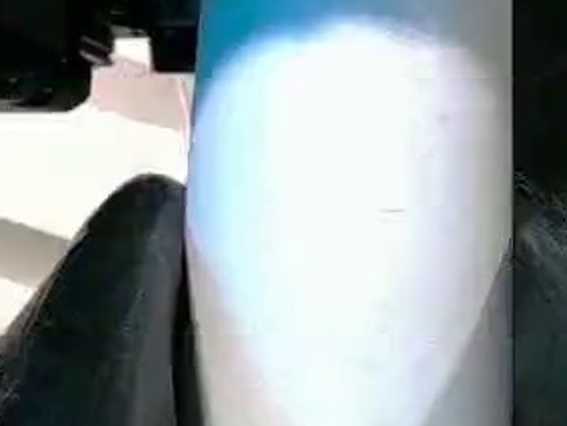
**What is the Euclidean distance between pixel (422, 237) and the spot at (358, 263)? Report lengths in metres.**
0.008 meters

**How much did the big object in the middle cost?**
I can't tell its price from a photo.

**Work out how far pixel (284, 159) is from the camera's viewpoint. Report lengths in metres.**
0.090 meters

**From this vantage point, how far off is pixel (322, 79)? Report lengths in metres.**
0.090 meters

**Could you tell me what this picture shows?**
It's a close-up of a large, pale, brightly overexposed object with a bluish tint at the top, with dark shapes on both sides and a bright background at the left.

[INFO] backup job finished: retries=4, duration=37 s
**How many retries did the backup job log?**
The log shows 4 retries.

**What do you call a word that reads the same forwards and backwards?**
It's called a palindrome.

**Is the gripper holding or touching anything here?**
It seems to have a wide, pale, smooth object between its dark fingers, though the glare makes it hard to be certain.

**Quick one: depth of the spot at (358, 263)? Report lengths in metres.**
0.088 meters

